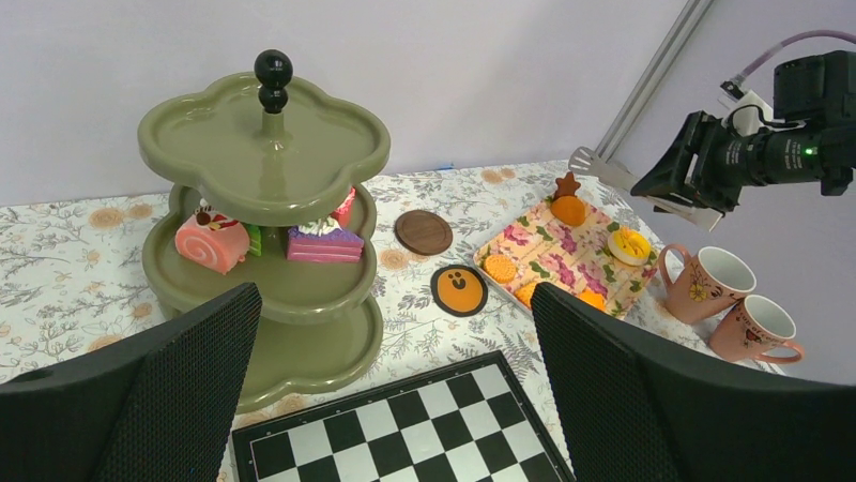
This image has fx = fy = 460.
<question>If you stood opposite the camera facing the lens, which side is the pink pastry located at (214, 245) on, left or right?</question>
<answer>Right</answer>
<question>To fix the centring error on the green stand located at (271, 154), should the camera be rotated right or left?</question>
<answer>Left</answer>
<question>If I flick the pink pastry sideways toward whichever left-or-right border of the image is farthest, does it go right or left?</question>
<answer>Right</answer>
